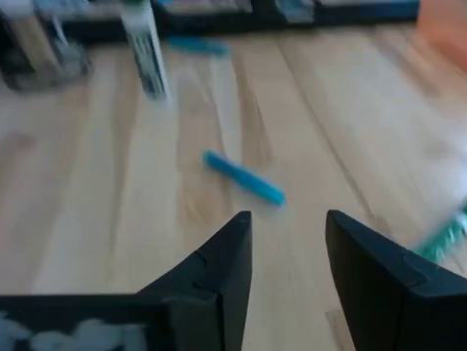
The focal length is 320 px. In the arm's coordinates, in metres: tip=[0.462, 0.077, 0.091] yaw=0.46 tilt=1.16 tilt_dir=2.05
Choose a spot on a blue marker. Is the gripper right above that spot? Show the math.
Blue marker: at (243, 176)
Going straight down, the gripper lands at: (290, 334)
Offset right in the image ~ -0.031 m
Offset up in the image ~ 0.117 m
Image right, in the arm's axes = (cos(yaw), sin(yaw)) = (cos(0.46), sin(0.46)) = (0.896, 0.444)
Image up, in the arm's axes = (-sin(yaw), cos(yaw)) = (-0.444, 0.896)
Move = offset right * image right + offset up * image up = -0.031 * (0.896, 0.444) + 0.117 * (-0.444, 0.896) = (-0.080, 0.091) m
New position = tip + move = (0.462, 0.077) + (-0.080, 0.091) = (0.382, 0.168) m
Distance to move = sqrt((-0.080)**2 + 0.091**2) = 0.121 m
Lined up (within 0.02 m)? 0.121 >= 0.02, so no
